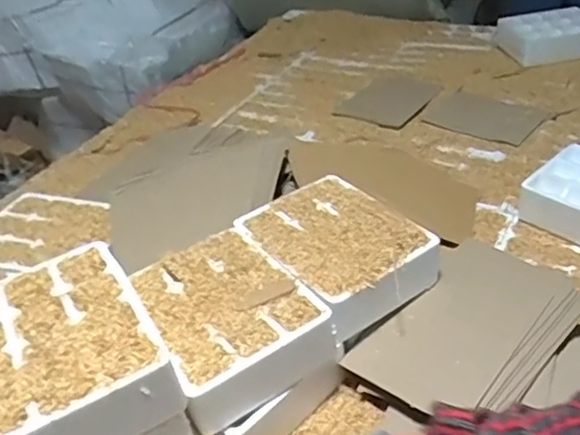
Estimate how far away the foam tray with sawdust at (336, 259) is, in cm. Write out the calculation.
Opposite edges: (292, 191), (397, 308)
Physical size ≈ 22.1 cm
Size in the image = √((397 - 292)² + (308 - 191)²) = 157 px
Focal length ≈ 620 px
Distance from the camera = focal length × physical size / size in the image = 620 × 22.1 / 157 = 87.3 cm
